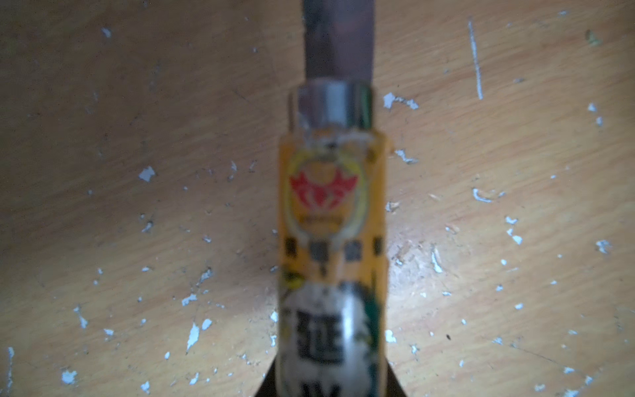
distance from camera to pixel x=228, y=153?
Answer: ~10.3 cm
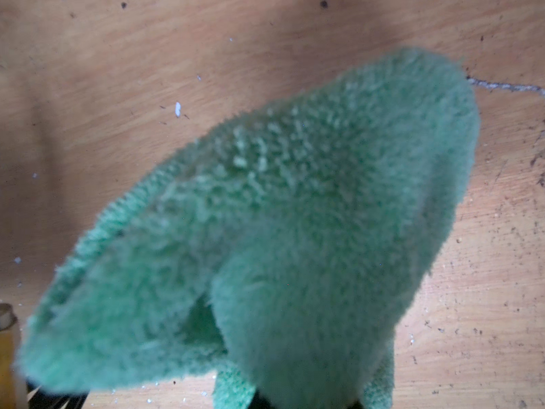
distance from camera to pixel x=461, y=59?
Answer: ~11.3 cm
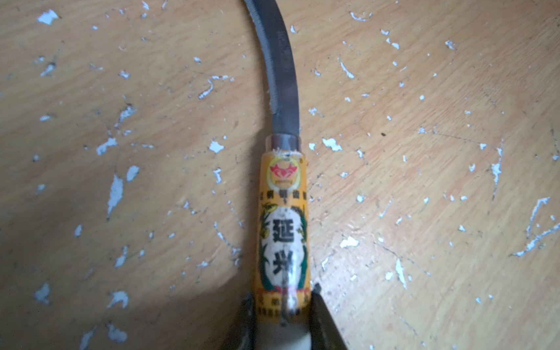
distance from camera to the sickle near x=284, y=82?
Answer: ~10.5 cm
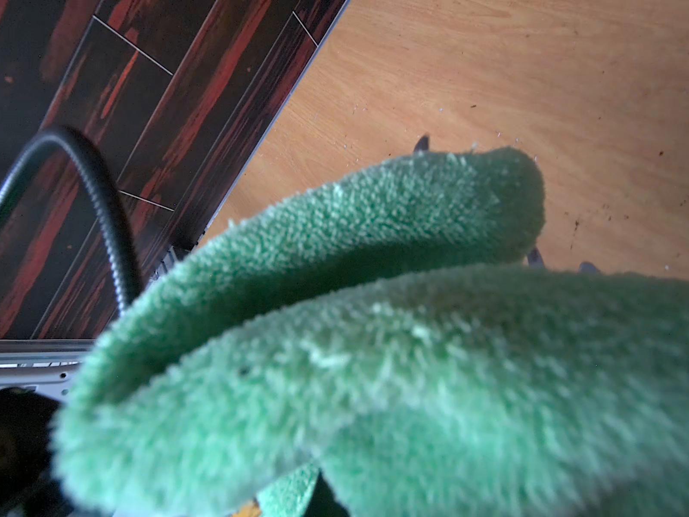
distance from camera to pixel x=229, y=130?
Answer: ~63.0 cm
